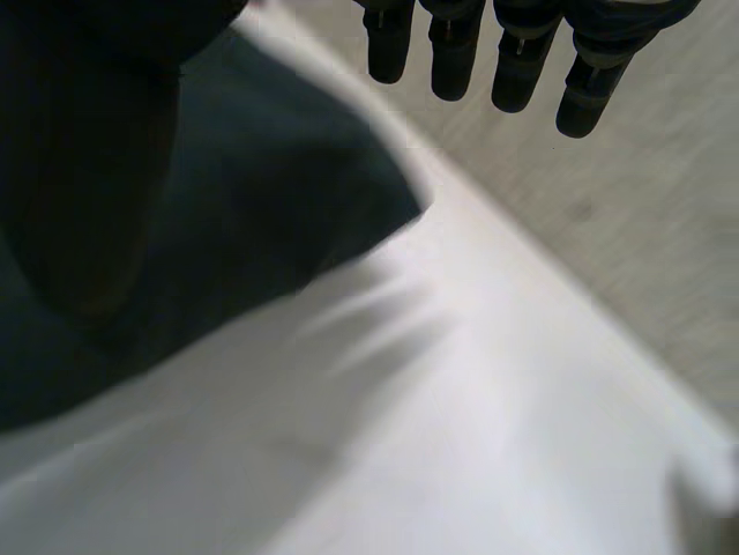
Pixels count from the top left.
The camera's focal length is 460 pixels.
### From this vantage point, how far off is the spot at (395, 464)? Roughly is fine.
About 8 inches

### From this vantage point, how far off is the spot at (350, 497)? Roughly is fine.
About 7 inches

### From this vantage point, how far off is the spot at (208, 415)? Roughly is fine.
About 6 inches

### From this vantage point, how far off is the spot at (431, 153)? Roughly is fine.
About 24 inches

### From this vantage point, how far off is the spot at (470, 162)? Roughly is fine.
About 25 inches

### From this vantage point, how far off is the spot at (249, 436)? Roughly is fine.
About 7 inches

